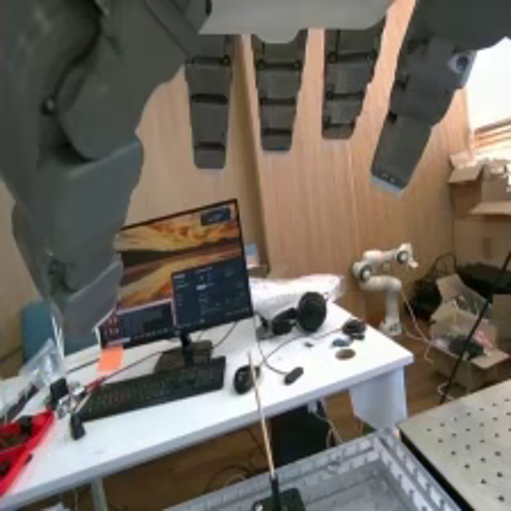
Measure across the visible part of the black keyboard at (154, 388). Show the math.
Real size: about 43.4 cm
Edge pixels: (83, 406), (225, 372)
Size in the image = sqrt((225 - 83)^2 + (406 - 372)^2) = 146 px
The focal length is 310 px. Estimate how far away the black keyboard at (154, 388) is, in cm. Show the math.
Depth = focal length * real size / size in the image = 310 * 43.4 / 146 = 92.2 cm
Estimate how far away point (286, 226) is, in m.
2.66
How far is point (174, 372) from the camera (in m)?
1.00
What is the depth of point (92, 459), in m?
0.73
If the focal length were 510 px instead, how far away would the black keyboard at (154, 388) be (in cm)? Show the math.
Depth = focal length * real size / size in the image = 510 * 43.4 / 146 = 151.6 cm
